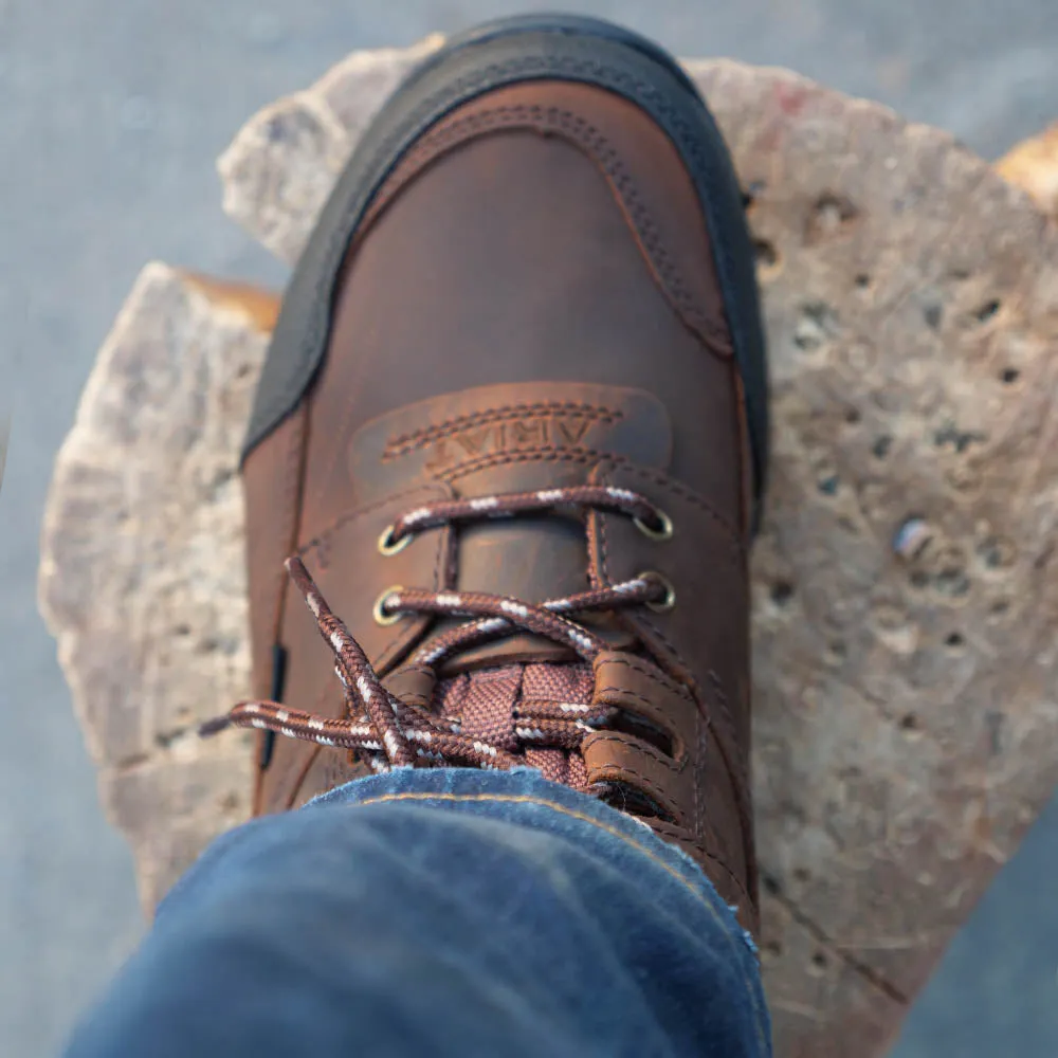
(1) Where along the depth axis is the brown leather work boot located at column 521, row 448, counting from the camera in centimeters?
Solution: Roughly 36.1 cm.
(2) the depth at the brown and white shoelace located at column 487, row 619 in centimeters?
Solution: Roughly 33.9 cm.
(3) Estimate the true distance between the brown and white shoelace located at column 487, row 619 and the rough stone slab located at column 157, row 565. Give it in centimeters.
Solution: Roughly 12.3 cm.
